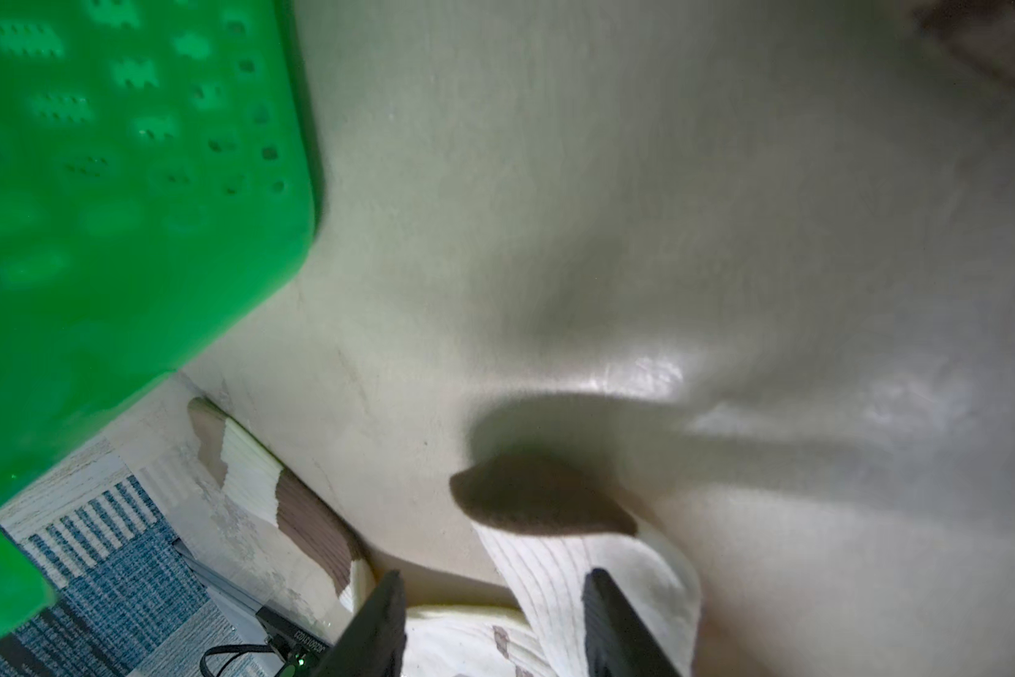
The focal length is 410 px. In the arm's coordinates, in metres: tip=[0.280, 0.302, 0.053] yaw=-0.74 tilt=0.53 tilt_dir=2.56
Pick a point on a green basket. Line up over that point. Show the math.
Green basket: pixel (116, 195)
Where the gripper would land: (539, 524)
Offset right in the image ≈ -0.064 m
Offset up in the image ≈ 0.079 m
Image right, in the arm's axes = (cos(yaw), sin(yaw)) = (cos(-0.74), sin(-0.74)) = (0.738, -0.674)
Image up, in the arm's axes = (-sin(yaw), cos(yaw)) = (0.674, 0.738)
Move = offset right × image right + offset up × image up = -0.064 × (0.738, -0.674) + 0.079 × (0.674, 0.738) = (0.006, 0.101) m
New position = tip + move = (0.280, 0.302) + (0.006, 0.101) = (0.286, 0.403) m
Distance to move = √(0.006² + 0.101²) = 0.101 m
Lined up already (within 0.02 m)? 0.101 ≥ 0.02, so no
